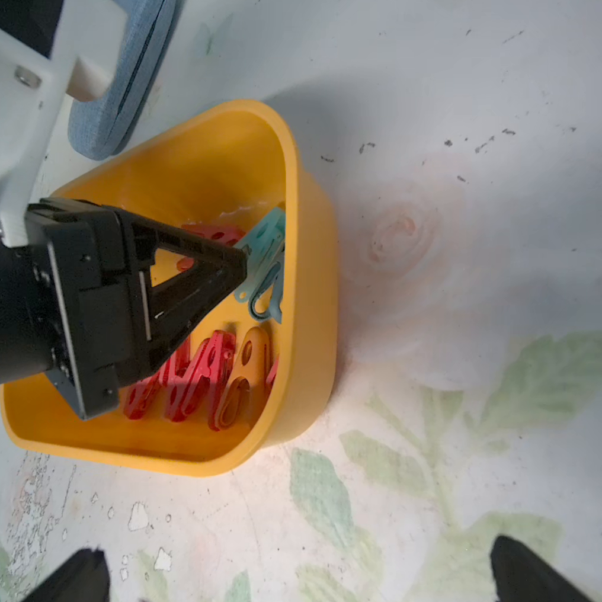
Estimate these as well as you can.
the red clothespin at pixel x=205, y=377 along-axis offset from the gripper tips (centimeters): 15.3
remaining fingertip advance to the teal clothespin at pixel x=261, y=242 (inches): 5.9
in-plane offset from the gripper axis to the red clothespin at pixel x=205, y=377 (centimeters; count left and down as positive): [5.3, 5.1]
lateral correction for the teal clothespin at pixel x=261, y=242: left
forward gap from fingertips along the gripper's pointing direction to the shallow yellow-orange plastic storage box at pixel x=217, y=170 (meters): 0.192
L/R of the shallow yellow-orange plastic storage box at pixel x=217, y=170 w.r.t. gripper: left
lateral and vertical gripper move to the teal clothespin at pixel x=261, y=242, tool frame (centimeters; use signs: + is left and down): [1.6, -3.2]
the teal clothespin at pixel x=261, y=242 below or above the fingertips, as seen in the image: above
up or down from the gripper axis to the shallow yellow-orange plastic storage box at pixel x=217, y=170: up
